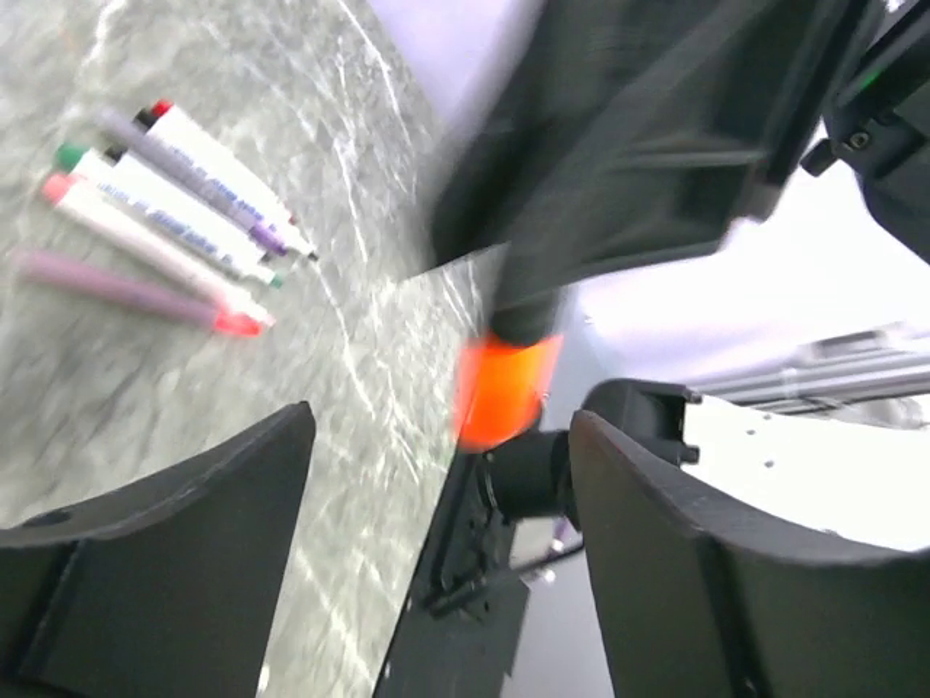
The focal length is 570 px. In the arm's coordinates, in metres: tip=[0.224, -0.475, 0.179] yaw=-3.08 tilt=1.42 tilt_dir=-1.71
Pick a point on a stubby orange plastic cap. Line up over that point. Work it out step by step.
Stubby orange plastic cap: at (502, 377)
Spot straight below the gripper: (440, 420)
Offset right in the image ≈ -0.007 m (as if seen from straight overhead; perspective puts the point's pixel right of the landing spot)
Offset up in the image ≈ 0.003 m
Image right, in the arm's axes = (cos(yaw), sin(yaw)) = (cos(-3.08), sin(-3.08)) = (-0.998, -0.062)
Image up, in the arm's axes = (-sin(yaw), cos(yaw)) = (0.062, -0.998)
Move = offset right × image right + offset up × image up = -0.007 × (-0.998, -0.062) + 0.003 × (0.062, -0.998) = (0.007, -0.003) m
Target = tip + move = (0.224, -0.475) + (0.007, -0.003) = (0.231, -0.478) m
Distance to move = √(0.007² + (-0.003)²) = 0.008 m
Already lined up (within 0.02 m)? 0.008 < 0.02, so yes
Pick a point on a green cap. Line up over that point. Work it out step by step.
Green cap: at (69, 153)
Spot straight below the gripper: (440, 420)
Offset right in the image ≈ -0.071 m
Offset up in the image ≈ 0.126 m
Image right, in the arm's axes = (cos(yaw), sin(yaw)) = (cos(-3.08), sin(-3.08)) = (-0.998, -0.062)
Image up, in the arm's axes = (-sin(yaw), cos(yaw)) = (0.062, -0.998)
Move = offset right × image right + offset up × image up = -0.071 × (-0.998, -0.062) + 0.126 × (0.062, -0.998) = (0.079, -0.121) m
Target = tip + move = (0.224, -0.475) + (0.079, -0.121) = (0.303, -0.596) m
Distance to move = √(0.079² + (-0.121)²) = 0.145 m
Already lined up (within 0.02 m)? 0.145 ≥ 0.02, so no
